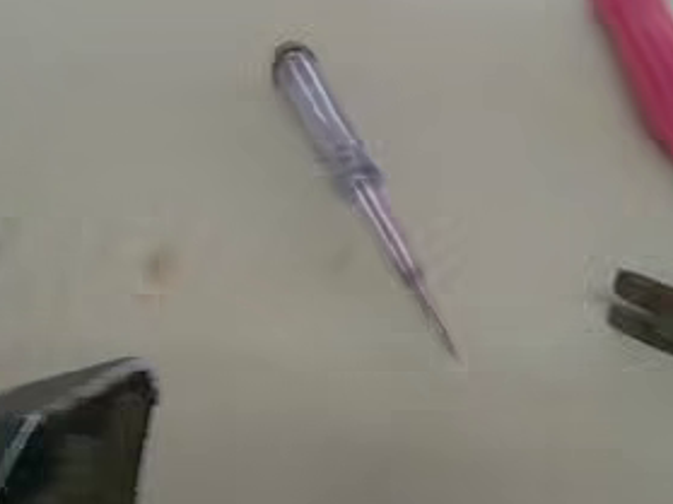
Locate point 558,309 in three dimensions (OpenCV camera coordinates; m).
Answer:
(0.056, 0.014, 0.234)

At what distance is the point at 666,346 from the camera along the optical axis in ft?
0.735

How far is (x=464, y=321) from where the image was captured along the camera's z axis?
0.233 meters

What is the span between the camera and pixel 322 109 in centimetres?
30.5

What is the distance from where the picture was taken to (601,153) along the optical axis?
0.933 feet

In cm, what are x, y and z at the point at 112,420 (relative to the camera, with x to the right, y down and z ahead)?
(-2.1, 1.6, 8.8)

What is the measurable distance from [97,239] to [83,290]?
0.067 feet

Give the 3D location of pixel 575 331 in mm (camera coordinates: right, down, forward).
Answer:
(58, 19, 228)

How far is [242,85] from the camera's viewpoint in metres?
0.320

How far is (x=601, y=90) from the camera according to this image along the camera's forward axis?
12.26 inches

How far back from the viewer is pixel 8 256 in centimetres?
26.0

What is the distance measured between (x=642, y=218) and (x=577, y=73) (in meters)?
0.079

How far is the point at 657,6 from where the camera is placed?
32.7 cm

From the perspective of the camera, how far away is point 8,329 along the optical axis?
23.8 centimetres
